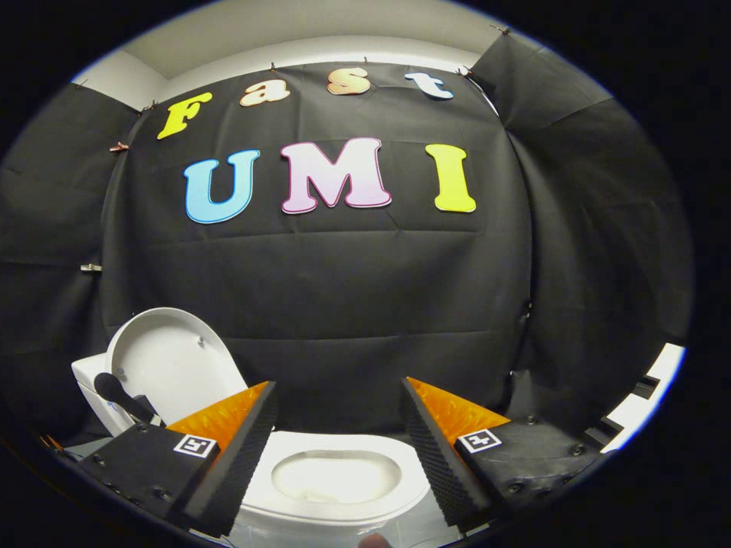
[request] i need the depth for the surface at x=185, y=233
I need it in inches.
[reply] 28.3 inches
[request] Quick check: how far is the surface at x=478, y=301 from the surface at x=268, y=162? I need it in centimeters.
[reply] 94.6 centimeters
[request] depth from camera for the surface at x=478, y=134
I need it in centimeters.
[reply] 81.9 centimeters
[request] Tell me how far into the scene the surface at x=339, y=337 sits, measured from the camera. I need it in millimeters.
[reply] 773 millimeters
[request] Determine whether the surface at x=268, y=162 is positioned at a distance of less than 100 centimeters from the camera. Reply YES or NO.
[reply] YES
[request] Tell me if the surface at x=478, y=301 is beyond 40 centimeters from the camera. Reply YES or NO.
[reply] YES
